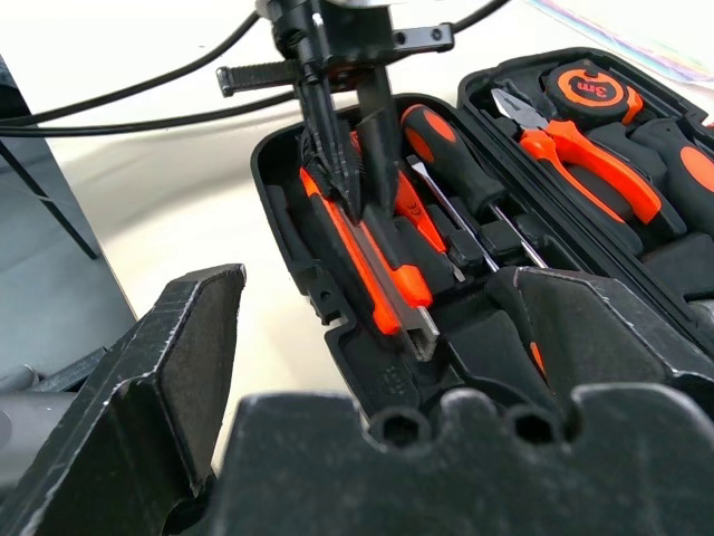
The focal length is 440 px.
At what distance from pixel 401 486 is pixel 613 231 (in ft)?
0.712

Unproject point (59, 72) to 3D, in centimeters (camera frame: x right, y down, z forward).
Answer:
(-22.7, -15.1, 33.9)

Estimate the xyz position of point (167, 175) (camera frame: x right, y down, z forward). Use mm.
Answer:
(-115, -57, 275)

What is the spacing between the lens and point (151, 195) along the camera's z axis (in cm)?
26.6

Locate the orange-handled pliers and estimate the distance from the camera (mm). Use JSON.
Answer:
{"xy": [570, 140], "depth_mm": 253}

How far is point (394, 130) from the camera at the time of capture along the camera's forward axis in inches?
8.16

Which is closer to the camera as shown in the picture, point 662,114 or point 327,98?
point 327,98

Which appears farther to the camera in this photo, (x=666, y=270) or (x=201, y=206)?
(x=201, y=206)

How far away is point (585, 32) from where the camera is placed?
1.257 feet

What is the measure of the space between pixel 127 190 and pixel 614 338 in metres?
0.274

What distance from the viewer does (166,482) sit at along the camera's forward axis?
2.50 inches

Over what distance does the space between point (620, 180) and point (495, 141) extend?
0.233 ft

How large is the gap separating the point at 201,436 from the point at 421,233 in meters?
0.169

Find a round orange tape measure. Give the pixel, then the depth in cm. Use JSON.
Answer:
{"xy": [586, 85], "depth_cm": 28.3}

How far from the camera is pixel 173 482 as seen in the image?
6.4cm

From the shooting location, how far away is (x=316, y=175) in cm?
21.7

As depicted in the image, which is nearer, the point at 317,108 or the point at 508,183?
the point at 317,108

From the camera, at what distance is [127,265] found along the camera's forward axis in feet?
0.771

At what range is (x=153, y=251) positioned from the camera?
24.1cm
